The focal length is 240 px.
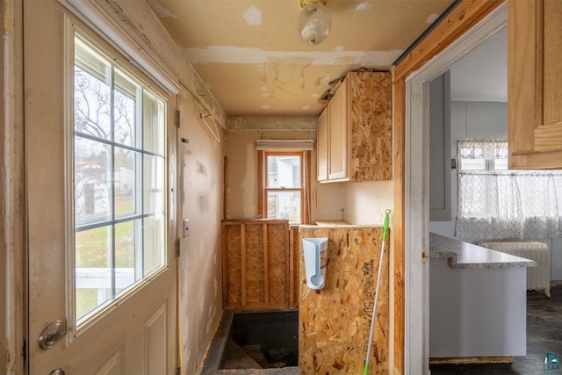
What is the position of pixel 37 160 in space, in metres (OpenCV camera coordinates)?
(-0.66, -0.07, 0.67)

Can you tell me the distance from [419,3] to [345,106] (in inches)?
30.6

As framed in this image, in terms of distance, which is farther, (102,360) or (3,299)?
(102,360)

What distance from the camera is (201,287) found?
2.10 m

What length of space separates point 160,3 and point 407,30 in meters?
1.31

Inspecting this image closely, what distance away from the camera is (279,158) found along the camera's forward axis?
335 cm

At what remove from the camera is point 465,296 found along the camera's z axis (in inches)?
77.2

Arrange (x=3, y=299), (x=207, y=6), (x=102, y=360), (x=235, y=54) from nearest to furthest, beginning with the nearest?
(x=3, y=299) → (x=102, y=360) → (x=207, y=6) → (x=235, y=54)

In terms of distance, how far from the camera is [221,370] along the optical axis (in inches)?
77.8

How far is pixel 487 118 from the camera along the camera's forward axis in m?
3.57

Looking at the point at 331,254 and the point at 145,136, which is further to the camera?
the point at 331,254

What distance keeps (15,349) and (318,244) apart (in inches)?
61.6

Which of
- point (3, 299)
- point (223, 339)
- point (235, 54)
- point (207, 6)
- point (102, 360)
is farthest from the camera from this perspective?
point (223, 339)

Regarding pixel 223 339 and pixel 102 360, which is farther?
pixel 223 339

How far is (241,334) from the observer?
2818mm

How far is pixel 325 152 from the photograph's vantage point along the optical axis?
262 cm

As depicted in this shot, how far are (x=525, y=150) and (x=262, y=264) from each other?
2.79 m

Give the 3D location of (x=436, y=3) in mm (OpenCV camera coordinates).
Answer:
(758, -892, 1188)

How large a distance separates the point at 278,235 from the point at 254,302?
0.86 m

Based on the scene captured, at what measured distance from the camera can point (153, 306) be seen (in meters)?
1.30

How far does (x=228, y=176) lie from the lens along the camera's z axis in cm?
321

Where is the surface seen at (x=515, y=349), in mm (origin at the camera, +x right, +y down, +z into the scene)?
(1887, 1310, 1971)

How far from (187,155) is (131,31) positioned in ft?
2.85
